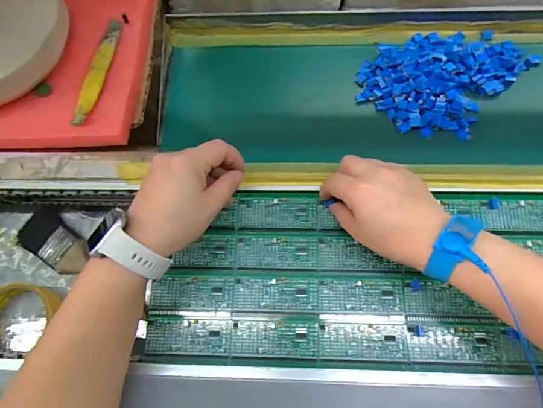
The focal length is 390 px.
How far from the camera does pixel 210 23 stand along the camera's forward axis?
0.468m

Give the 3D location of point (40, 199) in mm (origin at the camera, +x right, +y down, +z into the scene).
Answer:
(-258, -5, 439)

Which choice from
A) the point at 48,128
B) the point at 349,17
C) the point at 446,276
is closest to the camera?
the point at 446,276

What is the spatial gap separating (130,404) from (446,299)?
0.974ft

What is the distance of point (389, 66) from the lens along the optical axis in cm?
42.5

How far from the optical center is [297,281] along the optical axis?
0.380m

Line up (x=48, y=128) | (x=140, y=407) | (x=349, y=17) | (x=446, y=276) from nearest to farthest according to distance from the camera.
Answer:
(x=446, y=276) < (x=140, y=407) < (x=48, y=128) < (x=349, y=17)

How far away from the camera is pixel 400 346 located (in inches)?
14.00

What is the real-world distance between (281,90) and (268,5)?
0.132m

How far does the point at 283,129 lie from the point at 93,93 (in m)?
0.201

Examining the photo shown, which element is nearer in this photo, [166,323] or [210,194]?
[210,194]

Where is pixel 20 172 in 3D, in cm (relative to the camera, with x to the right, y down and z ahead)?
(-26.7, -3.4, 41.8)

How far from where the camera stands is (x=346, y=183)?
336mm

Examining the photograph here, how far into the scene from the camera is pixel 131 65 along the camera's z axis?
1.376ft

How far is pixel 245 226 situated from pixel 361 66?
22.1 cm

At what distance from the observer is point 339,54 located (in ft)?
1.462

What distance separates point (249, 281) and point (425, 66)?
0.947 feet

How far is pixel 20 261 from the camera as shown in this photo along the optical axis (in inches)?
19.05

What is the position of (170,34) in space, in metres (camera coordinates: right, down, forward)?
(-0.118, -0.199, 0.461)

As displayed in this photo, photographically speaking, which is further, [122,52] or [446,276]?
[122,52]

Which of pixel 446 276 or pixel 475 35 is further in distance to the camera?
pixel 475 35

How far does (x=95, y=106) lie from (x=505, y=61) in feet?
1.428

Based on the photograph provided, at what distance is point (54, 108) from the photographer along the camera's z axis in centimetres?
41.2
